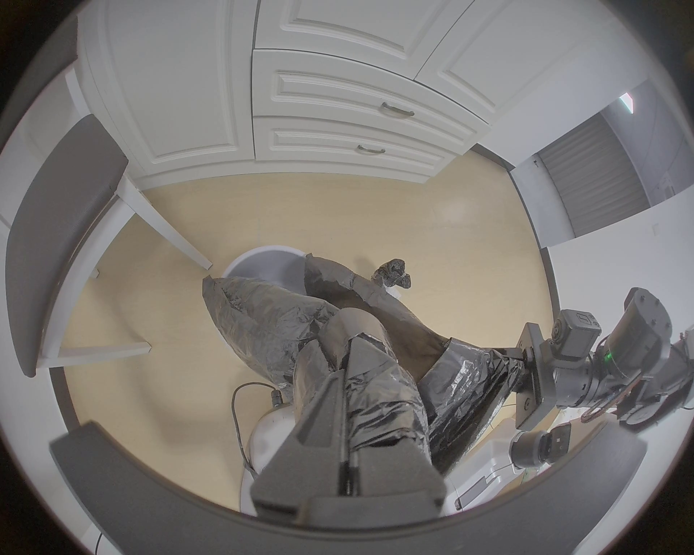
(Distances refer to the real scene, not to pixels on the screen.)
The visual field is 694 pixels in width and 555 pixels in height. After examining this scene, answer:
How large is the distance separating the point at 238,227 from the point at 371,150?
0.53 metres

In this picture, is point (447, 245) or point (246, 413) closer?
point (246, 413)

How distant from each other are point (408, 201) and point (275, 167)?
0.60 metres

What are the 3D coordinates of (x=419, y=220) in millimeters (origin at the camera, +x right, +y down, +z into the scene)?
(336, -268, 816)

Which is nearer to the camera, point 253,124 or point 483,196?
point 253,124

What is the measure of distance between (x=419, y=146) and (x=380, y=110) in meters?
0.25

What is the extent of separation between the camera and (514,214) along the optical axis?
50.60 inches

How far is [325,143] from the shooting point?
1.771ft

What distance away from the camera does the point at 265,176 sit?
24.55 inches

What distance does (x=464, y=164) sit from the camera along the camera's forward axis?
3.719ft

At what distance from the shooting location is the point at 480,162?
50.35 inches

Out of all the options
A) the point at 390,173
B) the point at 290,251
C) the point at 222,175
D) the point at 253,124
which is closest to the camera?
the point at 290,251

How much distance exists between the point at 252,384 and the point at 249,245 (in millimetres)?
430

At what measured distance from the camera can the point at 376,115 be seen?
0.44 metres

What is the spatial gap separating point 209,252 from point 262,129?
40.7cm

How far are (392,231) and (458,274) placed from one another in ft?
1.33

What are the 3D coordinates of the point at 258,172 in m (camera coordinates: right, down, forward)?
(-0.333, -0.399, 0.607)

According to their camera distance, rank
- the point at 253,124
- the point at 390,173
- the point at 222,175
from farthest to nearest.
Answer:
the point at 390,173
the point at 222,175
the point at 253,124

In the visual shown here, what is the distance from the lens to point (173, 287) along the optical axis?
451mm

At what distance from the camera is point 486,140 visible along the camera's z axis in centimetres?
113.0

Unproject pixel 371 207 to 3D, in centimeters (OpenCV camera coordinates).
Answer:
(10.2, -29.5, 74.3)

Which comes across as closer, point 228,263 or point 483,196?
point 228,263

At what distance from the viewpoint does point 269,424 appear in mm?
286
